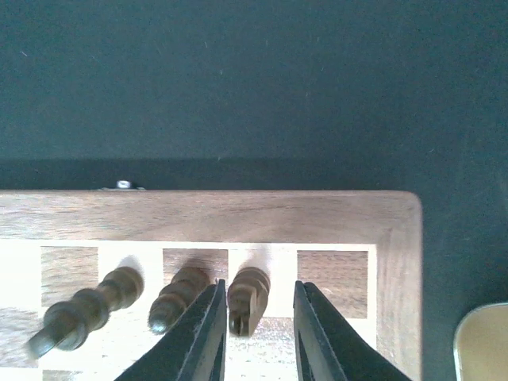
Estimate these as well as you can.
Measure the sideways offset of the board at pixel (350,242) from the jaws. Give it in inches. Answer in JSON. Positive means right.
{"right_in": 1.6}
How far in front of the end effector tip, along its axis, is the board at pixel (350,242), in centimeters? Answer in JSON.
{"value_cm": 4.1}
